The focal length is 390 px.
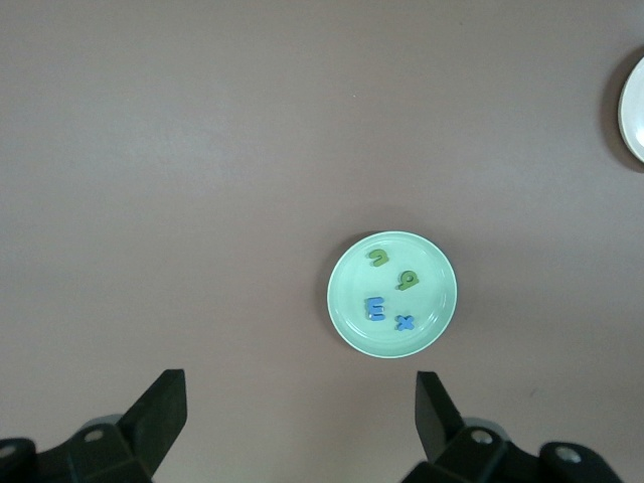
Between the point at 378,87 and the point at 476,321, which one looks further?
the point at 476,321

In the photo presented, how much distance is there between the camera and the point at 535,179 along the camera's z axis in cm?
60.6

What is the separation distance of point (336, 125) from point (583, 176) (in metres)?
0.40

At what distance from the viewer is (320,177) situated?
0.59m

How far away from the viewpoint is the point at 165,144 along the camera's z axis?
1.874 ft

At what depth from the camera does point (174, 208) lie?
58.6 centimetres

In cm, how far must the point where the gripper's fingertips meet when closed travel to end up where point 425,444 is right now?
5.4

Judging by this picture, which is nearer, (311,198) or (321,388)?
(311,198)

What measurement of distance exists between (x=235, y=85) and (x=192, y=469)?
0.62 metres

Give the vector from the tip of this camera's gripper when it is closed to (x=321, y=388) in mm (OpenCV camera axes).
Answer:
(4, 173, 475)

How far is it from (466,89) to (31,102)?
2.078 ft

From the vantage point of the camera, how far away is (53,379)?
0.61 metres

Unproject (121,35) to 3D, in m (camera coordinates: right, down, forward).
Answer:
(-0.289, -0.298, 0.547)

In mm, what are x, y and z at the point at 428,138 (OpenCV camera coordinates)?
(156, -163, 589)

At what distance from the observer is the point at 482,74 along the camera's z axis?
579mm

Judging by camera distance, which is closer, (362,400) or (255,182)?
(255,182)

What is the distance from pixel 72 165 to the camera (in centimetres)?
56.9

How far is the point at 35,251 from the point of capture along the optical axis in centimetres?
58.4

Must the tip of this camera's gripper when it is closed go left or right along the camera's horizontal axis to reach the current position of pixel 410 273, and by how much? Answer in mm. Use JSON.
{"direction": "right", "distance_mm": 143}

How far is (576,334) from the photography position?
2.122 ft

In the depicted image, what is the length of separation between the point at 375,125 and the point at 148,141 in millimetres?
337

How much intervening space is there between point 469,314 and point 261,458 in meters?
0.42

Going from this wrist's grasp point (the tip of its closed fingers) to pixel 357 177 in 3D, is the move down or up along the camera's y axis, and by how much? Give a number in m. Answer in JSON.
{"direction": "up", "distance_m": 0.166}

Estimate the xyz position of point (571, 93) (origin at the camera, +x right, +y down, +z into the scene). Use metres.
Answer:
(0.375, -0.233, 0.590)

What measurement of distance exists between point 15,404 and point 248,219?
18.71 inches
